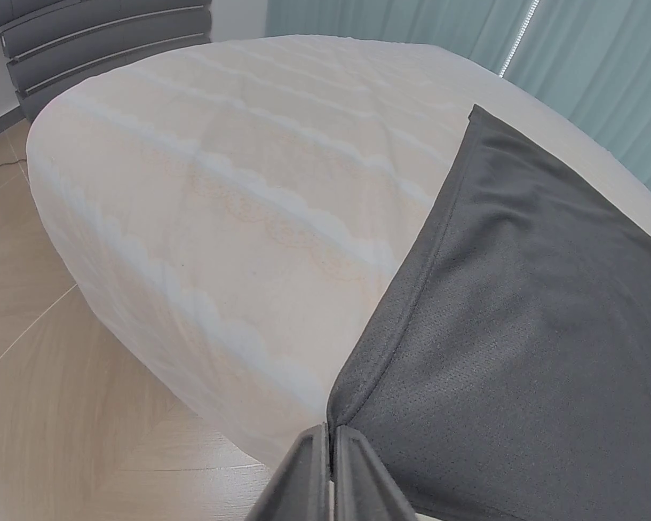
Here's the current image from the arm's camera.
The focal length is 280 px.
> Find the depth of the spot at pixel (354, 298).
12.9 centimetres
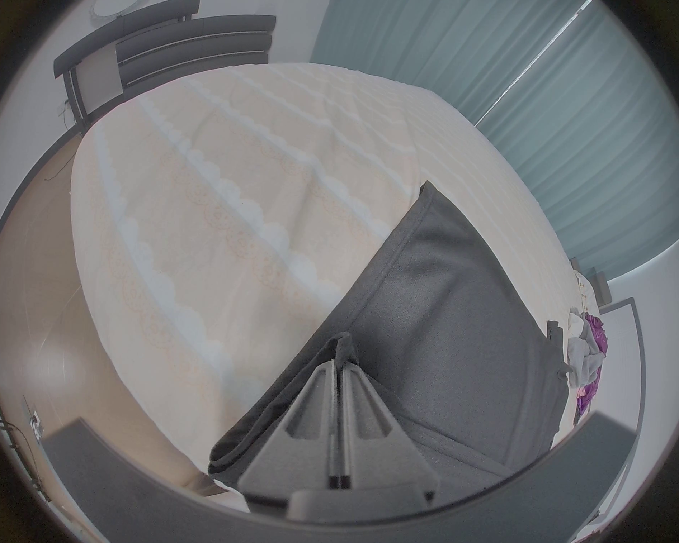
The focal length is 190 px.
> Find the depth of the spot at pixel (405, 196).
18.7 centimetres
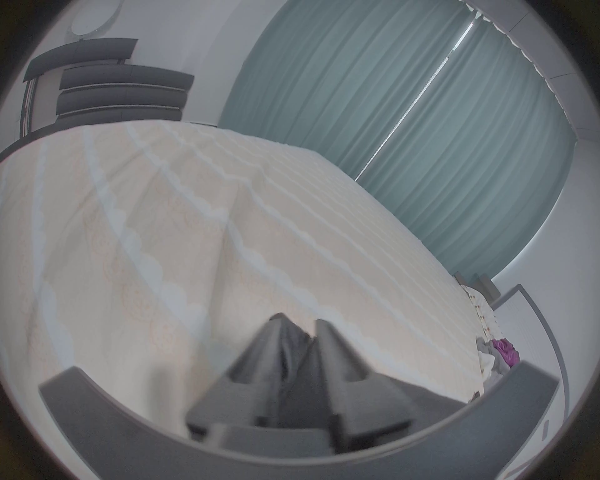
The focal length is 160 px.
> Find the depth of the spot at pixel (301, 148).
80.1 centimetres
